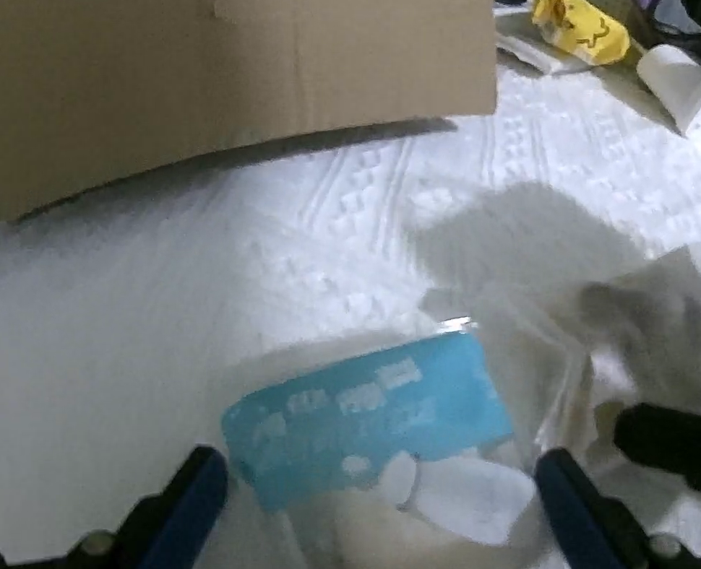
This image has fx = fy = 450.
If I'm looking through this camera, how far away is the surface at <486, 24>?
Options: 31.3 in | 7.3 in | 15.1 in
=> 7.3 in
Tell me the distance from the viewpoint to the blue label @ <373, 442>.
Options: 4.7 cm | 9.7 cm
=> 9.7 cm
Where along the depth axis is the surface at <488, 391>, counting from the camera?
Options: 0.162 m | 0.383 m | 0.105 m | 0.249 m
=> 0.105 m
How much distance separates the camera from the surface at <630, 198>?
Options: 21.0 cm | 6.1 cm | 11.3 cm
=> 21.0 cm
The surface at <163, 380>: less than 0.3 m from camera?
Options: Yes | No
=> Yes
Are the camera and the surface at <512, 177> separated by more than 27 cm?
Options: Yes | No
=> No
